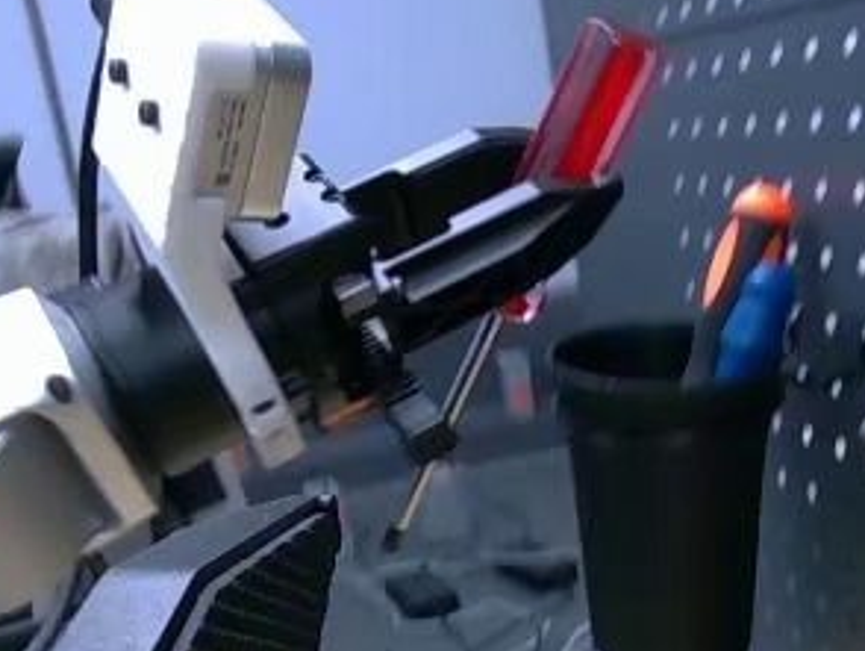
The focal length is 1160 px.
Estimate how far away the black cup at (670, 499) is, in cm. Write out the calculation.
True span: about 6.3 cm
Opposite edges: (576, 512), (760, 487)
Span in the image = sqrt((760 - 576)^2 + (512 - 487)^2) = 186 px
Depth = focal length * true span / span in the image = 1160 * 6.3 / 186 = 39.3 cm
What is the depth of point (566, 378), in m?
0.381
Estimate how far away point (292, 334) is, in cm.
26.5
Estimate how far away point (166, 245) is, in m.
0.230
